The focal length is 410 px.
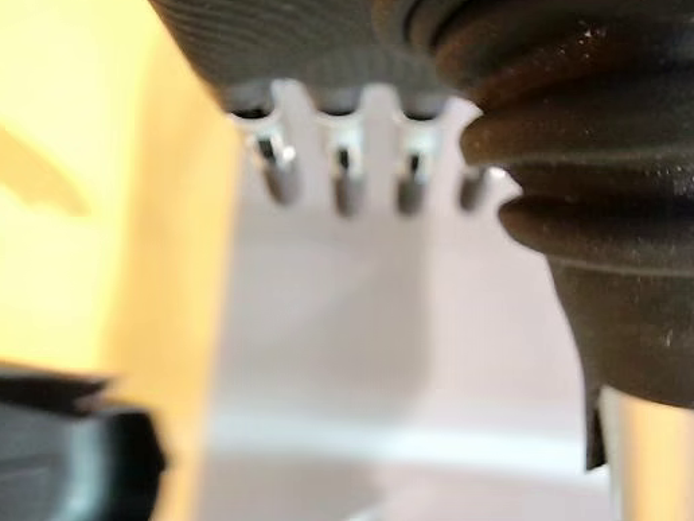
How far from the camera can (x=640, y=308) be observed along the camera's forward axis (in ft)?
0.215

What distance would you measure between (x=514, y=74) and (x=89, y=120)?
161mm

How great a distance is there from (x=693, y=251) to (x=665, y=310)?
0.014m

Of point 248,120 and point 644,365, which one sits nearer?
point 644,365

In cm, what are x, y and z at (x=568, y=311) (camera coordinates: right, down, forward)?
(4.4, 1.0, 7.9)

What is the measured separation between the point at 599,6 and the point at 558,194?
27mm

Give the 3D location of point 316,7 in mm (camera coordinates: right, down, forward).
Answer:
(-6, -48, 81)

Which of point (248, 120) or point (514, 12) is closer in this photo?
point (514, 12)

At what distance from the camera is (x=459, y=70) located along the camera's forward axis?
7.4 cm

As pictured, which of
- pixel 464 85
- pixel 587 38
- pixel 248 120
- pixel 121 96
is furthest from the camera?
pixel 121 96

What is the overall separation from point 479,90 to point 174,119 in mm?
190

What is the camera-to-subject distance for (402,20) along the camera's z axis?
7.4cm

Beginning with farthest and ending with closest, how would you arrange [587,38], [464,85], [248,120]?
[248,120] → [464,85] → [587,38]

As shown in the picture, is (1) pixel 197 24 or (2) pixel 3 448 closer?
(1) pixel 197 24

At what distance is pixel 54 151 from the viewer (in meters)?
0.149

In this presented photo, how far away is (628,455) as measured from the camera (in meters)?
0.079

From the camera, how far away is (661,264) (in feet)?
0.185

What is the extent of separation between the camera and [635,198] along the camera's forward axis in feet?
0.197

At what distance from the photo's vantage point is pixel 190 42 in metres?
0.094

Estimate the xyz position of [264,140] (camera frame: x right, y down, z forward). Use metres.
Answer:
(-0.029, -0.042, 0.150)

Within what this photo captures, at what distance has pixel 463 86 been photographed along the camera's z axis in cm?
7.7

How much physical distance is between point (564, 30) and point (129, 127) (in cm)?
18.1

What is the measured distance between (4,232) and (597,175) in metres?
0.165
